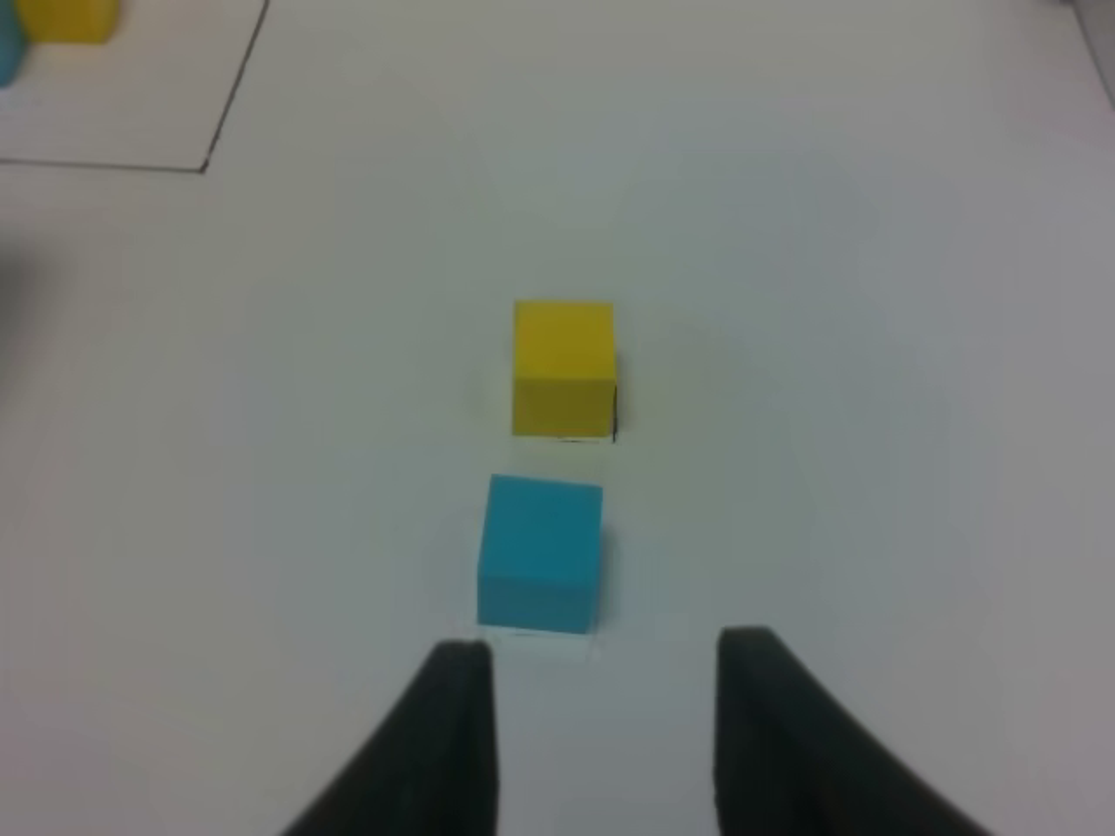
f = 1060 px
distance from camera to the sky-blue cube at (542,552), in meters?
Answer:
0.365 metres
How far is the yellow cube at (561,370) from where the picture was taken, in meters?
Answer:
0.413 metres
What does the yellow cube at (561,370) measure across, in meters?
Answer:
0.040 metres
How far from the yellow cube at (561,370) is the sky-blue cube at (542,552), in meters?
Answer:
0.081 metres
